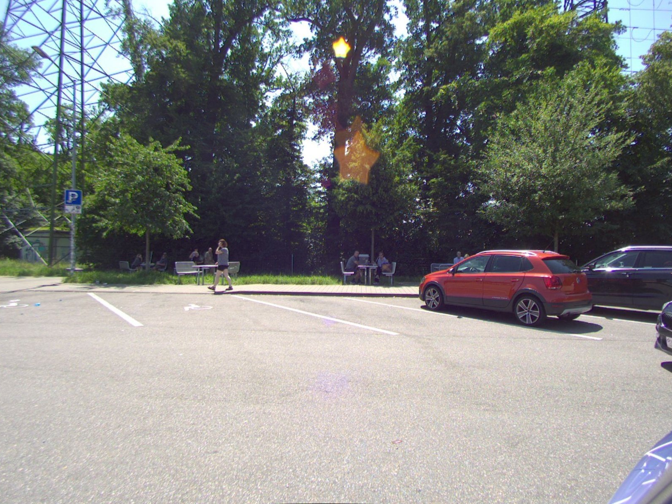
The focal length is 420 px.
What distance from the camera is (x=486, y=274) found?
9.23m

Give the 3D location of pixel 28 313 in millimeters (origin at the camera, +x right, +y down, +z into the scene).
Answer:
(-6747, 1306, 8997)

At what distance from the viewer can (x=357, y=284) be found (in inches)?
636

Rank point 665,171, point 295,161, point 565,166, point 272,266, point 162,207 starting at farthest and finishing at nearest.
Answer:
point 272,266
point 295,161
point 665,171
point 162,207
point 565,166

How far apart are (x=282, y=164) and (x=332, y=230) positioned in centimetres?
564

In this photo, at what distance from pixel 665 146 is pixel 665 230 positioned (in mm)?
5058

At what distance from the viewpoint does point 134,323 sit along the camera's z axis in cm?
791

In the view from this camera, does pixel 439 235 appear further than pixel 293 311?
Yes

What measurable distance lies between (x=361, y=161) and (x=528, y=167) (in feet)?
22.6

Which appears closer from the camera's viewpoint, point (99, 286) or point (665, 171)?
point (99, 286)

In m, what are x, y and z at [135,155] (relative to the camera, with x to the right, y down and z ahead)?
(-9.06, -4.18, 18.54)

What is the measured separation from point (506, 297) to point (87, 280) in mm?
15400

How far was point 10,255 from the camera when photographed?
45845mm

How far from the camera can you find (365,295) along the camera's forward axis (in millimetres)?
12924

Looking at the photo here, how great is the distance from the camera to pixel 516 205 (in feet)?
58.0

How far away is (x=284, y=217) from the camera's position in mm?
28659

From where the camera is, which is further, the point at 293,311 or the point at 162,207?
the point at 162,207

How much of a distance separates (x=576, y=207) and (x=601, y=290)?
25.9 feet

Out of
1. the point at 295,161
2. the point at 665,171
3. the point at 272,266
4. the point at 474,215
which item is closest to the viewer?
the point at 665,171

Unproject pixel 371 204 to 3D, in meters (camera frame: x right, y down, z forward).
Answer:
(1.51, -1.92, 17.64)

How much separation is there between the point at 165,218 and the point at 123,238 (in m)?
14.0

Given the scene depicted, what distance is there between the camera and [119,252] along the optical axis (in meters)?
29.5

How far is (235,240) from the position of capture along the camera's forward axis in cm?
2631
